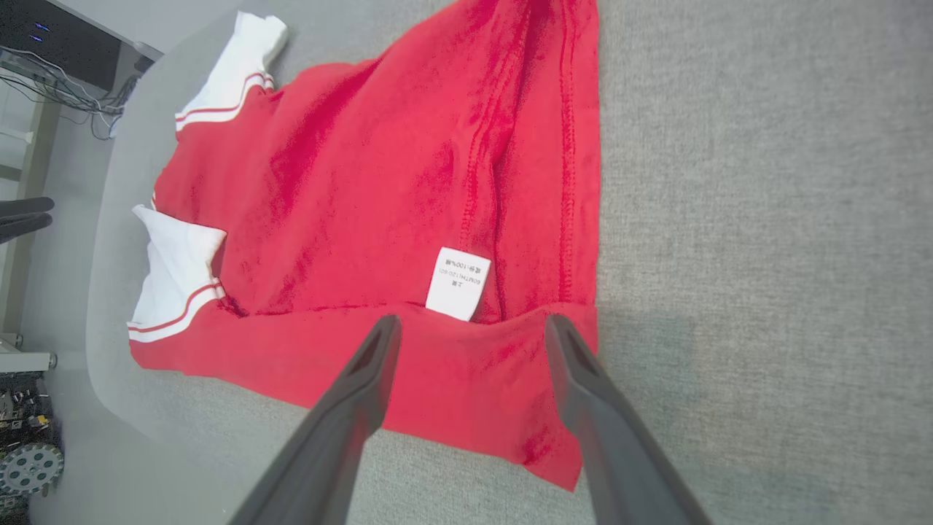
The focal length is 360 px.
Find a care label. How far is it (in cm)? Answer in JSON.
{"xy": [457, 284], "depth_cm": 17.0}
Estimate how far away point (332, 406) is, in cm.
7.3
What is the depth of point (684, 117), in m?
0.149
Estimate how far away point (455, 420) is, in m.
0.171
